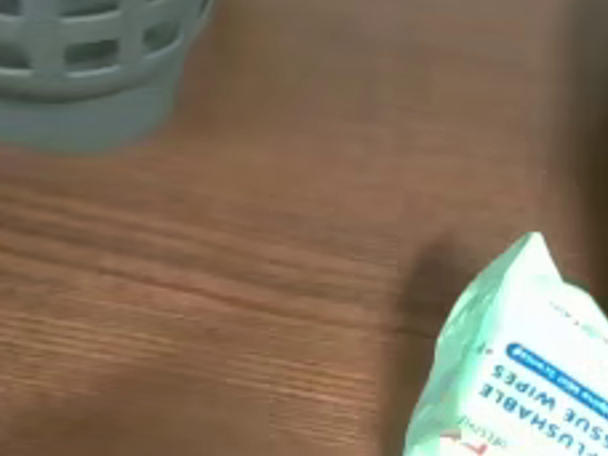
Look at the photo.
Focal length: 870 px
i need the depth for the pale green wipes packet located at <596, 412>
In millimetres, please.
I'd estimate 217 mm.
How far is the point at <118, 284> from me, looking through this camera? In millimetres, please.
The camera is 280 mm from the point at <118, 284>.
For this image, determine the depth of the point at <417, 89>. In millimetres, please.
It's about 360 mm away.
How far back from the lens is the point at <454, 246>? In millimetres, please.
Estimated at 306 mm.
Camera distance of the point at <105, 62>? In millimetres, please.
It's 291 mm away.
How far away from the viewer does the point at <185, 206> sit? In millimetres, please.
Somewhere near 304 mm.
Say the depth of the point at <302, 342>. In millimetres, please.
274 mm.
